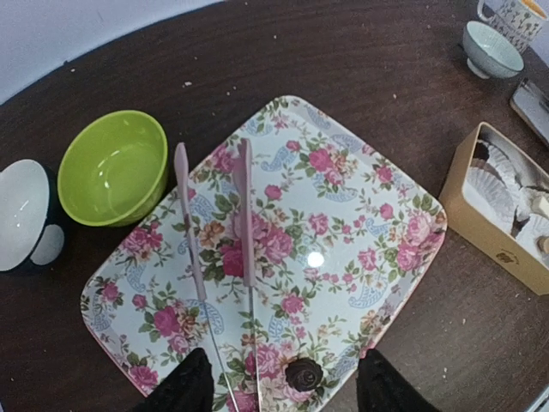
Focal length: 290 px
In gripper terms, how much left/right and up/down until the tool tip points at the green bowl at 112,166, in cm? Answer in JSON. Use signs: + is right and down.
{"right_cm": -17.6, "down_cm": -2.5}
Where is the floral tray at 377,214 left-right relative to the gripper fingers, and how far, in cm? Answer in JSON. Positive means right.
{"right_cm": 8.6}
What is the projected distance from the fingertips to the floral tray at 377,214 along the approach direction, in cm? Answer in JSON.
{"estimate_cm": 17.3}
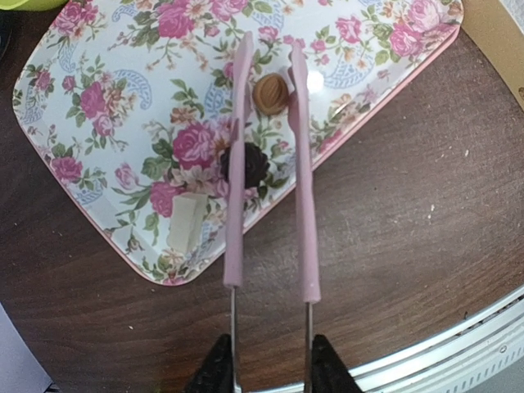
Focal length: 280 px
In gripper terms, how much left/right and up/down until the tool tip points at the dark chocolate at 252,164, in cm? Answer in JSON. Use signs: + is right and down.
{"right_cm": -1.2, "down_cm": -4.1}
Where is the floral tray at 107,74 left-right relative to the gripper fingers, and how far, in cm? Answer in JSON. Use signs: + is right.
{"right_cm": -11.5}
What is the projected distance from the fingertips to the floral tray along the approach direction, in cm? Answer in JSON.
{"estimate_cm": 11.5}
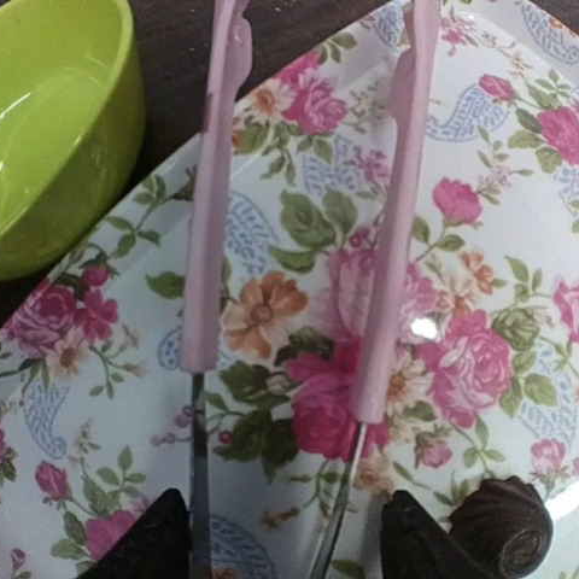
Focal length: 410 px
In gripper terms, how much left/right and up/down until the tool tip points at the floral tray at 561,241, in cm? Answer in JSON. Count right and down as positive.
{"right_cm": 8.5, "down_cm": -6.1}
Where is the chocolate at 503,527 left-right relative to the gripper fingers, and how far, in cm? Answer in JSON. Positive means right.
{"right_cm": 5.3}
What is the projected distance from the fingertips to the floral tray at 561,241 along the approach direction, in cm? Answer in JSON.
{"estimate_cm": 4.1}
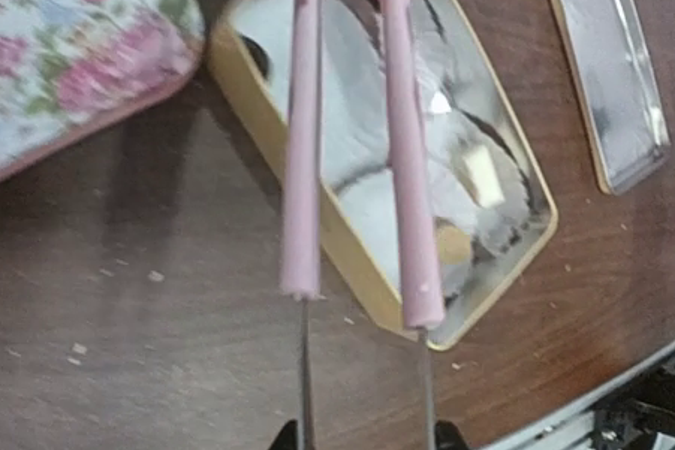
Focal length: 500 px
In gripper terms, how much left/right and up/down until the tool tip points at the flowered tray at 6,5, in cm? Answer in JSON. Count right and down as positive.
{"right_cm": -16.1, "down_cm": -8.6}
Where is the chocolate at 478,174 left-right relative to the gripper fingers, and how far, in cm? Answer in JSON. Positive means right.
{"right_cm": 6.4}
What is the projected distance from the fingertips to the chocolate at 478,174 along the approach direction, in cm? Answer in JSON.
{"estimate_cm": 20.4}
